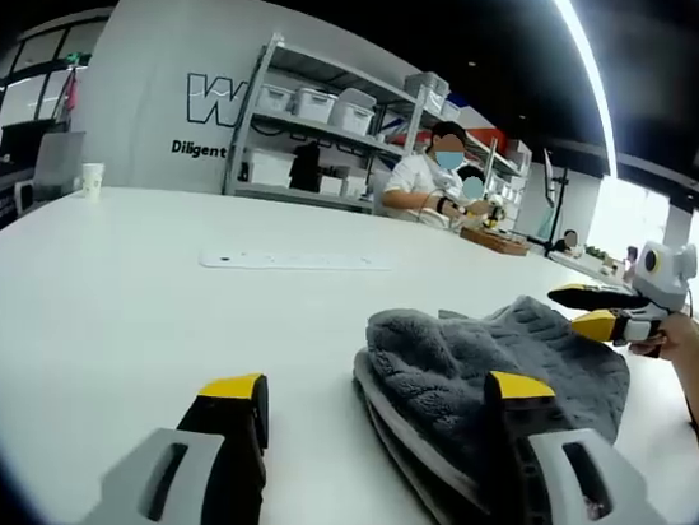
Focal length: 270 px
### Say whether the spot at (x=284, y=172) is located less than 1.4 metres from the camera that shot this. Reply YES or NO.
NO

### Estimate the true distance between the spot at (x=578, y=287) and the spot at (x=282, y=129). [m] Just the number.
2.71

### Which lies at a shorter distance from the camera: the spot at (x=282, y=129) or the spot at (x=162, y=247)?
spot at (x=162, y=247)

### Taking depth into account, what's the distance between the spot at (x=284, y=172) and the spot at (x=574, y=165) (m)? Just the number.
5.52

